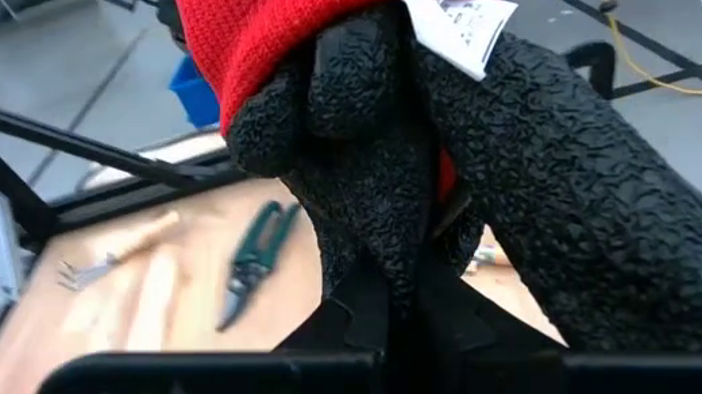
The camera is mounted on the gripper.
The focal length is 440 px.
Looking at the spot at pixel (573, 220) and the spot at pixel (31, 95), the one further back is the spot at pixel (31, 95).
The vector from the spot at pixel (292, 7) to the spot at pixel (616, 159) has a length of 0.067 m.
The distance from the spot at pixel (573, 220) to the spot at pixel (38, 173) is 3.384 m.
